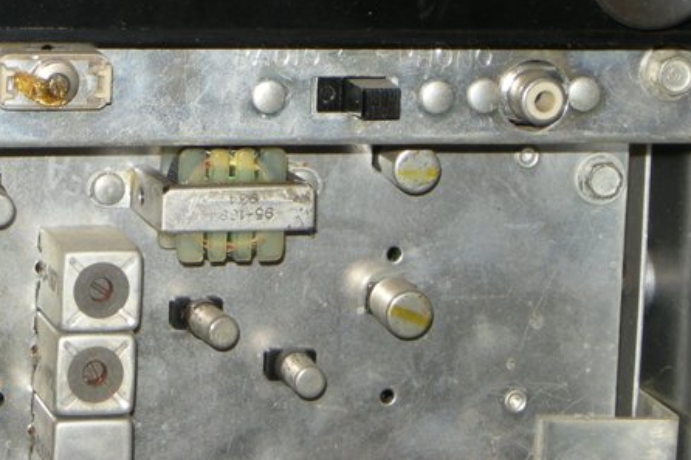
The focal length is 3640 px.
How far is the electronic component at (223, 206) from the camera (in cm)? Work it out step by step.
Edges: (131, 206), (316, 206)
Physical span ≈ 3.1 cm
Apparent span = 316 - 131 = 185 px
Distance = focal length × physical span / apparent span = 3640 × 3.1 / 185 = 61.0 cm
